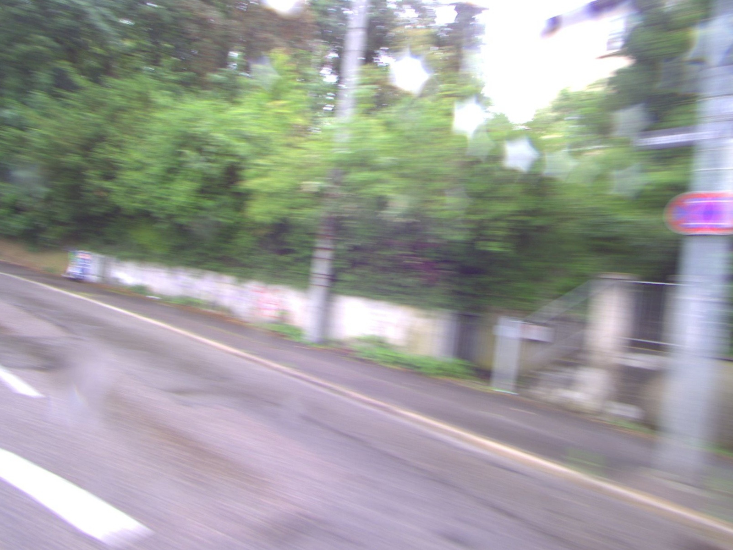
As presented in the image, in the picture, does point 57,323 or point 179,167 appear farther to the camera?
point 179,167

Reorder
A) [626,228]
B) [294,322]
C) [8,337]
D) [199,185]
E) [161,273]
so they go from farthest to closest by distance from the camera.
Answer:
[161,273] > [199,185] > [294,322] > [626,228] > [8,337]

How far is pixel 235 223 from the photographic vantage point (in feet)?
41.4

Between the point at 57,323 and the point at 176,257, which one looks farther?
the point at 176,257

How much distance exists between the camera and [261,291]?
11835mm

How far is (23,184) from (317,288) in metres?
18.5

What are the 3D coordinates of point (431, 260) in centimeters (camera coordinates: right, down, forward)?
(120, -26, 843)

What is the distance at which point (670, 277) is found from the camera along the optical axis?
8.86m

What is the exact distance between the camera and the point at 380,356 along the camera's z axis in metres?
8.78

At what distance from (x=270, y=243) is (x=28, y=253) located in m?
15.3

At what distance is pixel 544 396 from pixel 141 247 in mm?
13869

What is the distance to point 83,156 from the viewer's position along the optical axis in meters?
15.8

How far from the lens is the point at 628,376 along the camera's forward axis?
628cm

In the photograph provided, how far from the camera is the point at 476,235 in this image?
8.83 metres

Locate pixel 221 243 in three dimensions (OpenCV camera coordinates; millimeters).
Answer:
(-4214, -882, 13061)

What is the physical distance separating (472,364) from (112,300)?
9952 millimetres

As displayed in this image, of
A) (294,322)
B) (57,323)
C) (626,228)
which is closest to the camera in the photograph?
(626,228)

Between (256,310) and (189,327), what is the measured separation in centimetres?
214

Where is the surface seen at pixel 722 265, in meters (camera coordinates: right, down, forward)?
(4.48, -0.12, 5.76)

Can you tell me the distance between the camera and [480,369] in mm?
9026

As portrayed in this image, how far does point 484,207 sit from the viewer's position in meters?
8.19

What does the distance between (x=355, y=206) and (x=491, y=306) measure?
3.82 metres

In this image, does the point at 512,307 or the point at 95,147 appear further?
the point at 95,147
